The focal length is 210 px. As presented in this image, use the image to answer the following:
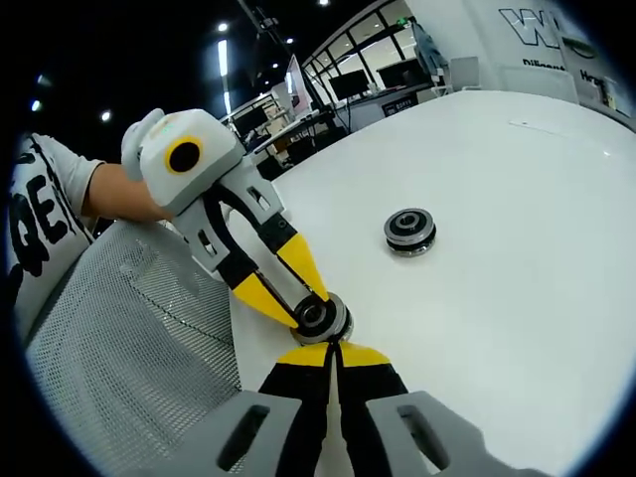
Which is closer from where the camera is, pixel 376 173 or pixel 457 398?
pixel 457 398

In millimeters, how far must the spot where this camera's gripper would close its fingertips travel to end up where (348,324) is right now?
14

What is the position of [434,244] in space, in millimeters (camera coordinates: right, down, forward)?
(86, 1, 154)

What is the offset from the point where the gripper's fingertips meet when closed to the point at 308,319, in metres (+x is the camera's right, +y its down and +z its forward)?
(-0.017, -0.012, 0.008)

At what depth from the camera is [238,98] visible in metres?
3.604

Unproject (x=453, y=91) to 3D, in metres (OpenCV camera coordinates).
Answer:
(1.337, -1.614, 1.488)

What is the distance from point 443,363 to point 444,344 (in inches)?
0.46

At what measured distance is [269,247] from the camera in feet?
0.450

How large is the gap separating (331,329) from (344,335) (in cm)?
1.0

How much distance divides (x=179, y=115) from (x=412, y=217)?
0.189 meters

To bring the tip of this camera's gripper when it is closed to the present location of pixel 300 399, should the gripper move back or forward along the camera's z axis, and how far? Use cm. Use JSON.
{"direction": "back", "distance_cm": 7.1}

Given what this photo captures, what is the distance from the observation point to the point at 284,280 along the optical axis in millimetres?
210

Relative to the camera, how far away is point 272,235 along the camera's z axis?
5.48 inches

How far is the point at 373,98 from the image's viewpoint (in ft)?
5.563

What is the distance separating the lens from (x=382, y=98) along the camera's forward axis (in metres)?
1.631

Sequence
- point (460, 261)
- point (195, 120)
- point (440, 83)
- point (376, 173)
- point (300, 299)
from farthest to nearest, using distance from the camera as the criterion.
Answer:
point (440, 83) > point (376, 173) > point (300, 299) > point (460, 261) > point (195, 120)

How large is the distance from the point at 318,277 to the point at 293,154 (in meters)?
3.100

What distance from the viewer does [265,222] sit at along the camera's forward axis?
0.142m

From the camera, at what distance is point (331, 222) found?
9.94 inches

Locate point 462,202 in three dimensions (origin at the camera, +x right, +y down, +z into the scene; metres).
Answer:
(0.131, -0.041, 0.172)

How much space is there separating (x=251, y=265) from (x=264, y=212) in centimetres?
3.9

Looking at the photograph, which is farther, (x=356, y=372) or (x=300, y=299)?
(x=300, y=299)

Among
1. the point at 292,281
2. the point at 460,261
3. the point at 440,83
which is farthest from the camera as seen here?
the point at 440,83

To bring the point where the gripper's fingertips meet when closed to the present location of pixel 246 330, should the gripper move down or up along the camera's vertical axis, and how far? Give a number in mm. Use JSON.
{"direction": "down", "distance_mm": 20}

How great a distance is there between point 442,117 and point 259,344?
0.591 metres

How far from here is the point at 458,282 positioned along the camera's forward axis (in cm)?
12.0

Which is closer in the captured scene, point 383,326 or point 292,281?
point 383,326
